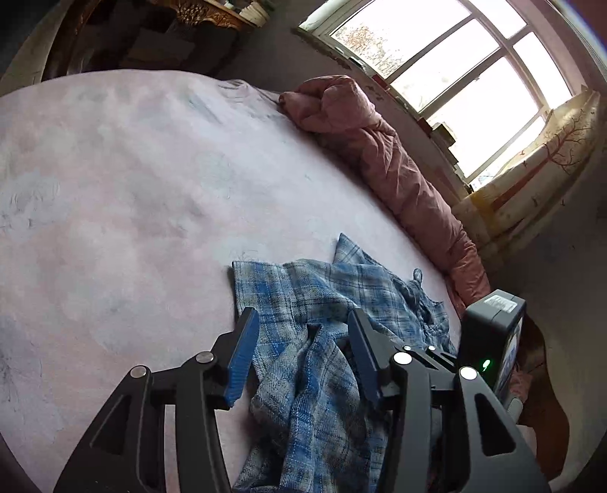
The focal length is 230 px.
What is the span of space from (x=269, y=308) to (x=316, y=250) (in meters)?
0.132

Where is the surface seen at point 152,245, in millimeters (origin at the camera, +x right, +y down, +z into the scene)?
(-109, -6, 145)

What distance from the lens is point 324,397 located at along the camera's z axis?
0.140 meters

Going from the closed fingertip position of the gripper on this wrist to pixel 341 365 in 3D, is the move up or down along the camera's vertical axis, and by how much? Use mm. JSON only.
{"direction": "down", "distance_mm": 53}

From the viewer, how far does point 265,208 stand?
10.83 inches

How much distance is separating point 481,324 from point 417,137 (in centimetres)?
108.5

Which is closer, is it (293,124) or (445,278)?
(293,124)

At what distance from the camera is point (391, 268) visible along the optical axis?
1.523 ft

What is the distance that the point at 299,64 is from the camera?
81.8 centimetres

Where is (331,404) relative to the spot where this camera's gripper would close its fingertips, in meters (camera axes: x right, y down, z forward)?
(0.021, 0.072, 0.009)

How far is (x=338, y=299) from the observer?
22.4 centimetres

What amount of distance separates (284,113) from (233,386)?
2.376ft

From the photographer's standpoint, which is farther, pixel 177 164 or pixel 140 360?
pixel 177 164

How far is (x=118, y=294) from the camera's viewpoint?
10.8 cm

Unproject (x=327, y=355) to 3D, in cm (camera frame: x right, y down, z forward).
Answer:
(1.9, 7.7, 16.4)

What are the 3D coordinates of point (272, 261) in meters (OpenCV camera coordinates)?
(-0.029, 0.008, 0.229)

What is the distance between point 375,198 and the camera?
73.3 centimetres

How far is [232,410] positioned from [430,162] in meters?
1.173

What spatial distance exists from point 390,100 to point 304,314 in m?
1.063

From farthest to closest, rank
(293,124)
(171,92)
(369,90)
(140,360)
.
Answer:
(369,90) → (293,124) → (171,92) → (140,360)

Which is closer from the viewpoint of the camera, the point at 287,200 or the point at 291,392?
the point at 291,392

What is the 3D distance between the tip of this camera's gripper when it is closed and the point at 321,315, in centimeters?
8.6

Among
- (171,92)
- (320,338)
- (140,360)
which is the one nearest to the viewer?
(140,360)

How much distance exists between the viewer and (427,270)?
726 mm

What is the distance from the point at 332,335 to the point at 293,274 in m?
0.071

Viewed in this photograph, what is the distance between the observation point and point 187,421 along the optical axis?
4.5 cm

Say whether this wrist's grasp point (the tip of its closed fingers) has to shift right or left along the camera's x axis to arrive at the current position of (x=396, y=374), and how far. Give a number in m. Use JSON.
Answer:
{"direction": "right", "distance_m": 0.033}
